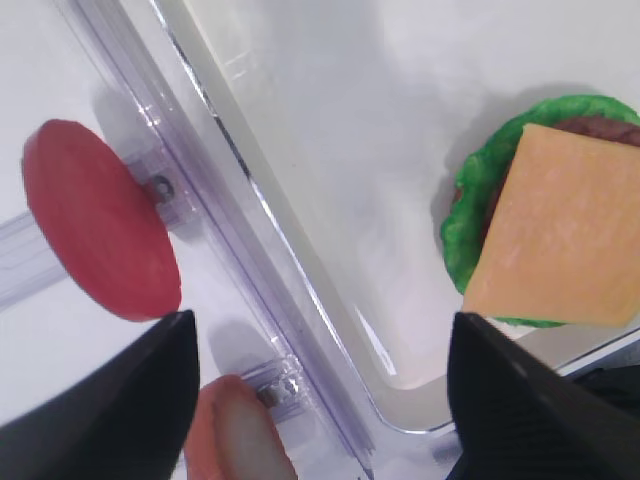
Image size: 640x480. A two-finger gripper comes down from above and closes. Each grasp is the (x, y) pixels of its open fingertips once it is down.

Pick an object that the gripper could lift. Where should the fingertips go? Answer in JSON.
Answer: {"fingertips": [[42, 272], [176, 179]]}

